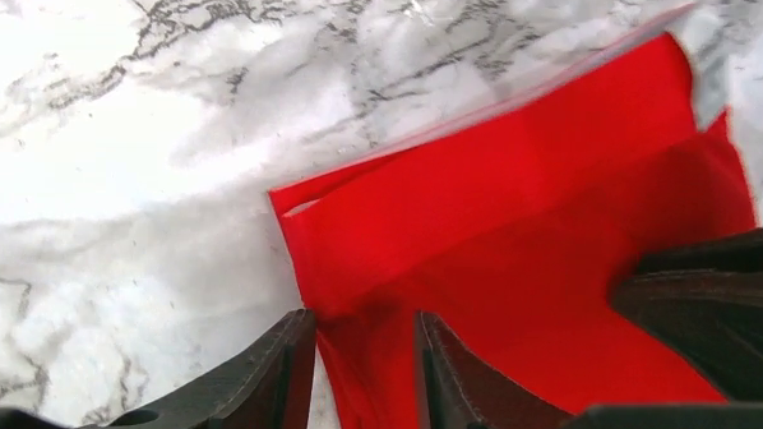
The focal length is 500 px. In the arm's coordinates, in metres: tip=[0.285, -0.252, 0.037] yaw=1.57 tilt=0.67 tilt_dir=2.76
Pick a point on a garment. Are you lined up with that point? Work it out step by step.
Garment: at (502, 227)
Where the gripper would land if lowered vertically: (354, 310)
Error right in the image ≈ 0.050 m
Error up in the image ≈ 0.024 m
Image right, in the arm's axes = (cos(yaw), sin(yaw)) = (cos(1.57), sin(1.57)) = (0.001, 1.000)
Image up, in the arm's axes = (-sin(yaw), cos(yaw)) = (-1.000, 0.001)
Move = error right × image right + error up × image up = 0.050 × (0.001, 1.000) + 0.024 × (-1.000, 0.001) = (-0.024, 0.050) m
New position = tip + move = (0.285, -0.252) + (-0.024, 0.050) = (0.261, -0.202) m
Distance to move = √((-0.024)² + 0.050²) = 0.055 m
Lined up (within 0.02 m)? 0.055 ≥ 0.02, so no
